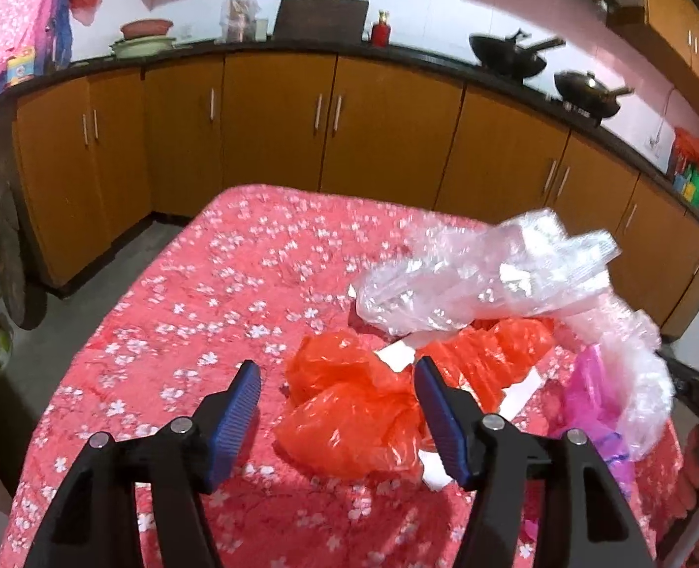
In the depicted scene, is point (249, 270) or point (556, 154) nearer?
point (249, 270)

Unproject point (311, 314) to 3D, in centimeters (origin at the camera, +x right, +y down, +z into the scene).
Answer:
(-2.8, 2.2, 21.8)

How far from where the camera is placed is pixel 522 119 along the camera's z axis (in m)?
0.711

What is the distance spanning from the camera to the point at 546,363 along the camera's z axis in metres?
0.210

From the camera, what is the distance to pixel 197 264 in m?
0.242

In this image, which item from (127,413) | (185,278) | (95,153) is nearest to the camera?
(127,413)

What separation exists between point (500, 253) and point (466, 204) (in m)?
0.845

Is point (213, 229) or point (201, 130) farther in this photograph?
point (201, 130)

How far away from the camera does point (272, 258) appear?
0.864ft

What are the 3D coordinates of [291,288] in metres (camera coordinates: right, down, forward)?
(-0.046, 0.004, 0.237)

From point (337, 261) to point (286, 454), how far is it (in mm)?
177

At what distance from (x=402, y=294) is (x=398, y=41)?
1.404 metres

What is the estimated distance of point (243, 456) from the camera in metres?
0.129

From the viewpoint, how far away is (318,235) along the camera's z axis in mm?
303

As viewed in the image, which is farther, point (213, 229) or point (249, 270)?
point (213, 229)

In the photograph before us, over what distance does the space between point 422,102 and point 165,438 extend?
3.056ft

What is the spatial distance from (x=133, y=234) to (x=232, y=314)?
1221 mm

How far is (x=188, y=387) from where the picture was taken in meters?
0.152

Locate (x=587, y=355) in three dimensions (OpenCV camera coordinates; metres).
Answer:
(0.163, 0.048, 0.155)

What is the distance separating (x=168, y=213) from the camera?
44.05 inches

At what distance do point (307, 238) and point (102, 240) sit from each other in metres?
1.073

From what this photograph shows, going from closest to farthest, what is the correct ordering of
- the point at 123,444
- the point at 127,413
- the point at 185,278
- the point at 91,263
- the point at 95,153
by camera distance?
1. the point at 123,444
2. the point at 127,413
3. the point at 185,278
4. the point at 95,153
5. the point at 91,263

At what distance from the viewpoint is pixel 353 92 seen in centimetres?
76.4
